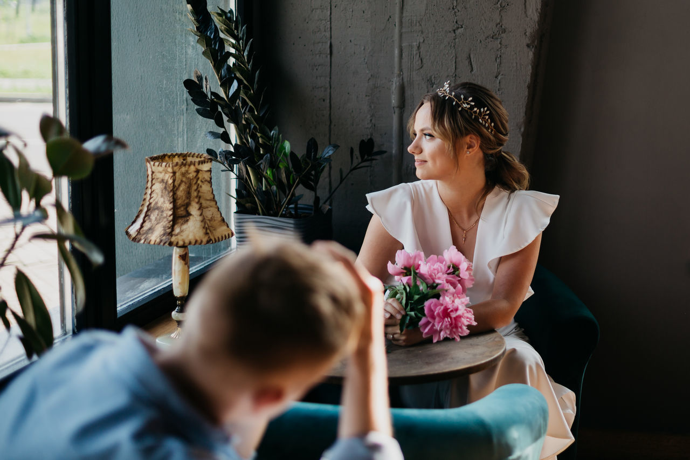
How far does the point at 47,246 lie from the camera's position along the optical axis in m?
1.63

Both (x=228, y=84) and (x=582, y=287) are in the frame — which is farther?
(x=582, y=287)

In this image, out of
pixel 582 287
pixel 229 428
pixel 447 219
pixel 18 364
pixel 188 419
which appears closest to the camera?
pixel 188 419

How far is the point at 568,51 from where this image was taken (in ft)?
8.43

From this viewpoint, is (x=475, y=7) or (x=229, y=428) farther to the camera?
(x=475, y=7)

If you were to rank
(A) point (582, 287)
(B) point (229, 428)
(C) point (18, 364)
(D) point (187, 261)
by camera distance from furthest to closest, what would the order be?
1. (A) point (582, 287)
2. (D) point (187, 261)
3. (C) point (18, 364)
4. (B) point (229, 428)

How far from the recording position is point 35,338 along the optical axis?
1042mm

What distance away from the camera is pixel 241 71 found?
2.39m

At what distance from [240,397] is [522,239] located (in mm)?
1672

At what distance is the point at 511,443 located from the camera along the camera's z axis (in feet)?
3.85

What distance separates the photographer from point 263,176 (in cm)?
243

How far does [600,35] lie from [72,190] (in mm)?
2253

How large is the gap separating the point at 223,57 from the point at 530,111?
4.45ft

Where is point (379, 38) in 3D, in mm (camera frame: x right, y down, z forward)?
(159, -888, 2625)

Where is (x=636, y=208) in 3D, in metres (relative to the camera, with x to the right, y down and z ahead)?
(1.35, -0.10, 2.62)

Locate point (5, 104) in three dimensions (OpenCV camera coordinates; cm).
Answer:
(-86, -32, 143)

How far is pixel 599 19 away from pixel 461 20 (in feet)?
2.04

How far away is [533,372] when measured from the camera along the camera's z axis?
1.85 m

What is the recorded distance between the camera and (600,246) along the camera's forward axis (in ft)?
8.84

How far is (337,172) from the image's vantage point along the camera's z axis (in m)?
2.80

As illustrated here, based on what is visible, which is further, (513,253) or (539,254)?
(539,254)

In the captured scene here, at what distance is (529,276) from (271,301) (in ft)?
5.45

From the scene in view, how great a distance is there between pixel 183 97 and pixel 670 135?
2.13 metres
